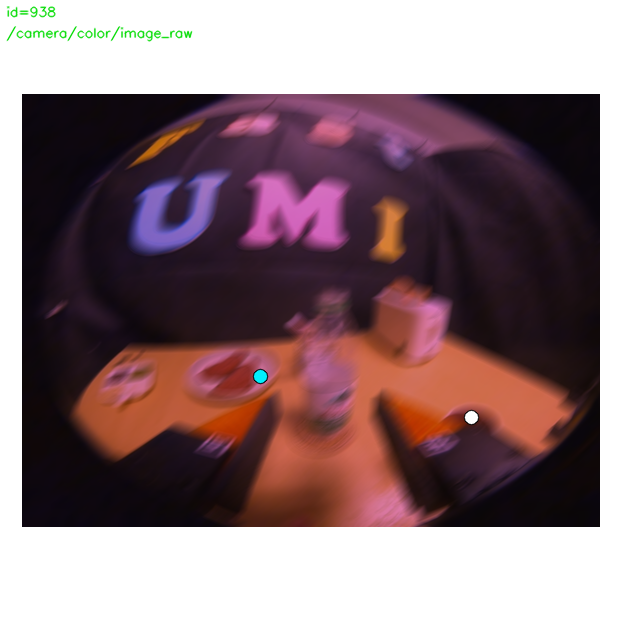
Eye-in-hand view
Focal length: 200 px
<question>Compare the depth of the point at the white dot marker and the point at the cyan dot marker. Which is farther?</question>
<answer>point at the cyan dot marker</answer>
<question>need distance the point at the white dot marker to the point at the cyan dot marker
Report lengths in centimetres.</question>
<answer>38.9</answer>
